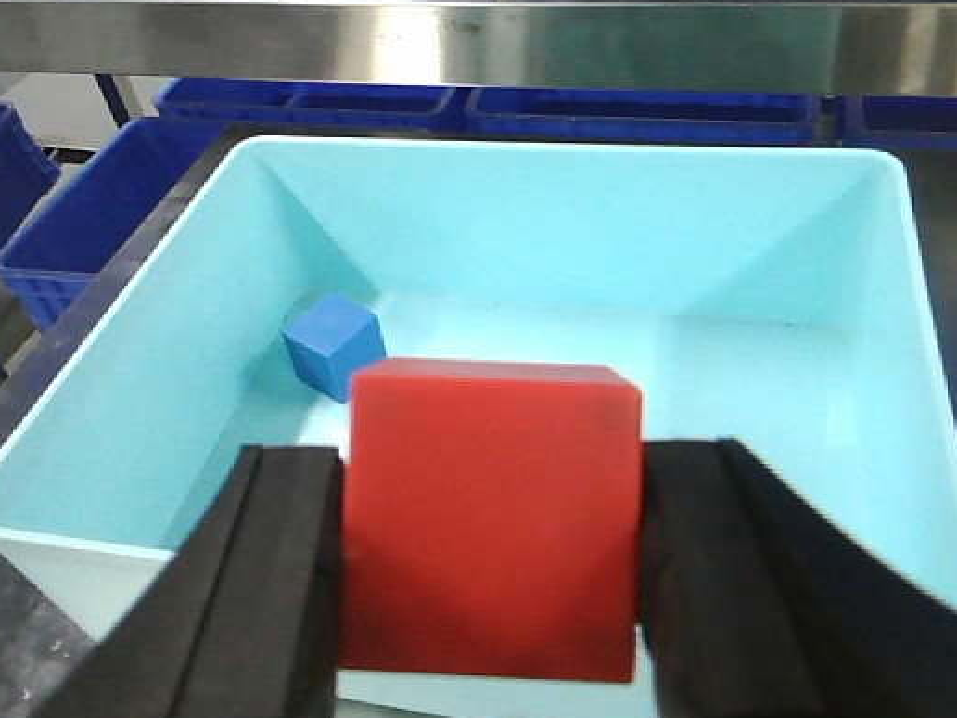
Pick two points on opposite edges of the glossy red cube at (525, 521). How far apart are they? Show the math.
Physical size ≈ 3.3 cm
Edges: (343, 513), (638, 526)
Size in the image = √((638 - 343)² + (526 - 513)²) = 295 px
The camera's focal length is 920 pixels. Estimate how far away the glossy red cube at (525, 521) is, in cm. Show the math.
Distance from the camera = focal length · physical size / size in the image = 920 · 3.3 / 295 = 10.3 cm
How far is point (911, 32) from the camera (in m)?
0.513
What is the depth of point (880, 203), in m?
0.390
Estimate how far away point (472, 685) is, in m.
0.299
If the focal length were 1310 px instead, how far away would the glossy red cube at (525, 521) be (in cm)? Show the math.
Distance from the camera = focal length · physical size / size in the image = 1310 · 3.3 / 295 = 14.7 cm
